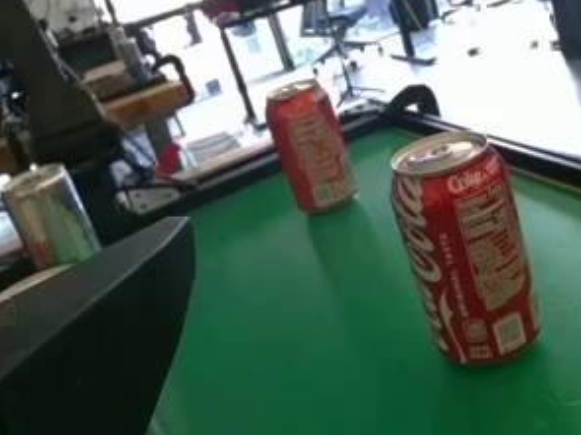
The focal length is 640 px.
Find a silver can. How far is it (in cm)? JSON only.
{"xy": [52, 213], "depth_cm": 45.4}
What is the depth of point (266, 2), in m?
3.39
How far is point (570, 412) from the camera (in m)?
0.30
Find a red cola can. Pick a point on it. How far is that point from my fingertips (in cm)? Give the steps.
Where the fingertips would meet: at (440, 256), depth ≈ 10.9 cm
Red cola can: at (469, 248), depth ≈ 31.4 cm
Ahead = object depth - fingertip depth = 31.4 - 10.9 = 20.5 cm
Right of the fingertips ≈ 3.4 cm
Down from the fingertips ≈ 3.1 cm
Total distance = sqrt(ahead^2 + right^2 + down^2) = sqrt(20.5^2 + 3.4^2 + 3.1^2) = 21.0 cm
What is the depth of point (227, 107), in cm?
395.5
